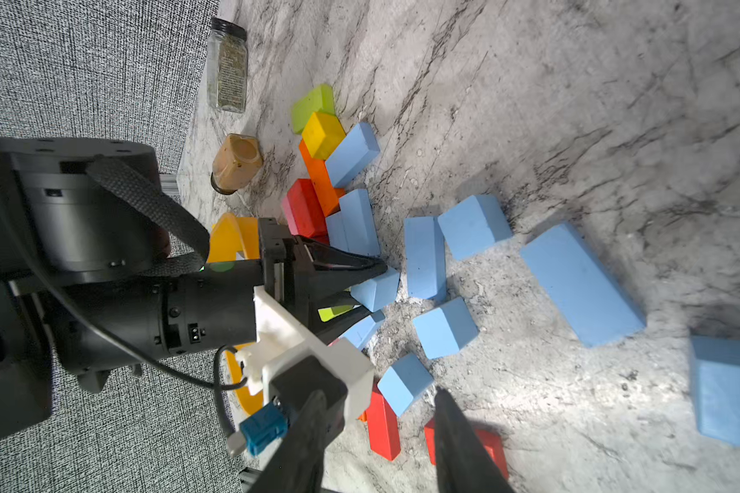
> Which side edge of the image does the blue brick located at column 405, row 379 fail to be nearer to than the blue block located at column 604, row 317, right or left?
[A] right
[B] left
A
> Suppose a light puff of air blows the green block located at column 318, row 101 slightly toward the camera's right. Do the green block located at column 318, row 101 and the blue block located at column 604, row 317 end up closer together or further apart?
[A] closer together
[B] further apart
A
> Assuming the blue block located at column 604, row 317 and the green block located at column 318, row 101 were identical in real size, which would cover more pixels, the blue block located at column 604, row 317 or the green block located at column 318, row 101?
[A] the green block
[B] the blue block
B
